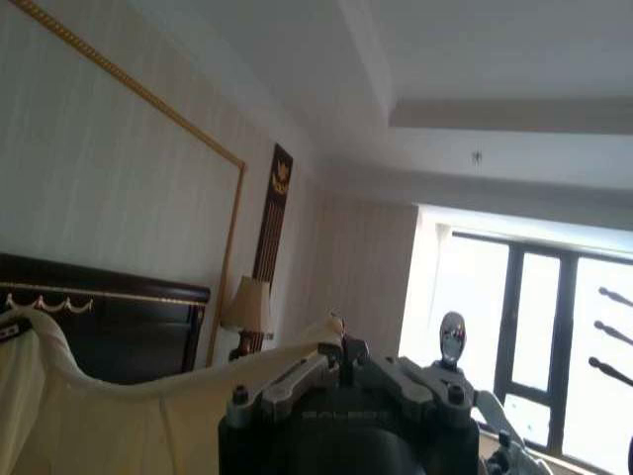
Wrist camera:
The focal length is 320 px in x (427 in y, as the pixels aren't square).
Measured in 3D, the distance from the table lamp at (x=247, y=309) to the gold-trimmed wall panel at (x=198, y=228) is 0.59 meters.
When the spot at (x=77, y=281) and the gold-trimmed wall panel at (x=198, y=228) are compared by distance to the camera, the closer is the spot at (x=77, y=281).
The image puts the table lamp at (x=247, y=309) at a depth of 2.48 meters.
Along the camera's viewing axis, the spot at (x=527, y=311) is 4.10 meters out.
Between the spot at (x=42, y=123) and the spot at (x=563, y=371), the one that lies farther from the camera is the spot at (x=563, y=371).
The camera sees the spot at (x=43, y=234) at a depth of 1.47 meters.
